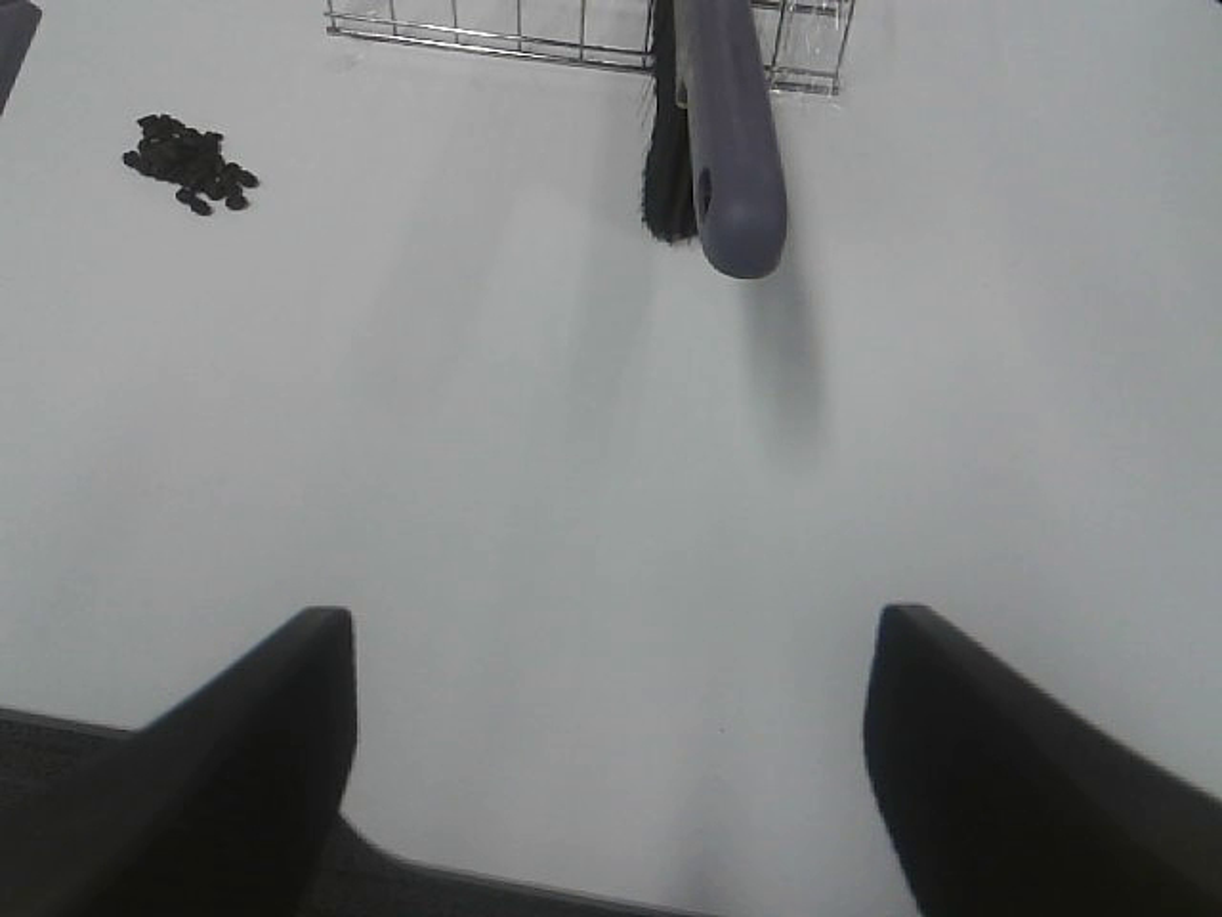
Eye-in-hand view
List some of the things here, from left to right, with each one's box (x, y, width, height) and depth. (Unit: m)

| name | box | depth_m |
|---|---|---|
| black bean | [183, 160, 29, 31] | 0.487 |
| gray handled brush | [642, 0, 145, 279] | 0.306 |

